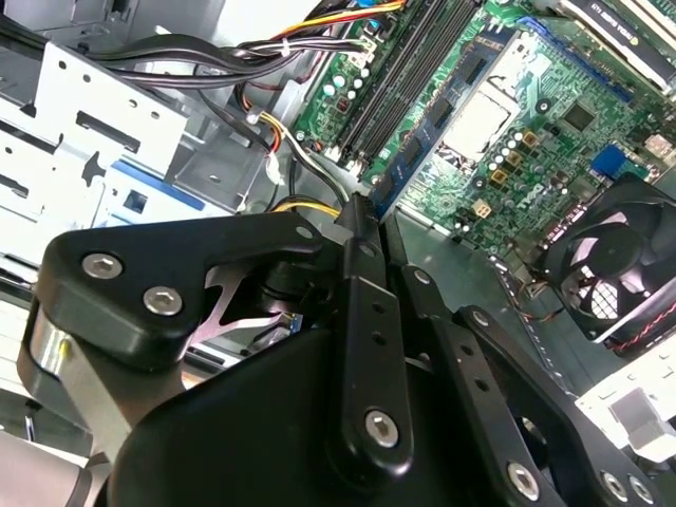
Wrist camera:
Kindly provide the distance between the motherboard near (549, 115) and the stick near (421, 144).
I get 8.8 inches.
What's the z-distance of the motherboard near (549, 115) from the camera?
The motherboard near (549, 115) sits about 12.7 inches away.
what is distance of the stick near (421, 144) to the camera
About 6.1 inches.
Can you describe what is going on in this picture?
A black robotic gripper reaches into an open computer case. Its fingertips are close to a blue circuit board stick near a green motherboard. Bundled cables, metal case panels and a dark fan are also visible around it.
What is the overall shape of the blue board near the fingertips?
A long, thin rectangle
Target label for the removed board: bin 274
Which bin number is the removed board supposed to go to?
Bin 274
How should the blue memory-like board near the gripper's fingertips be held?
Gently, by its edges
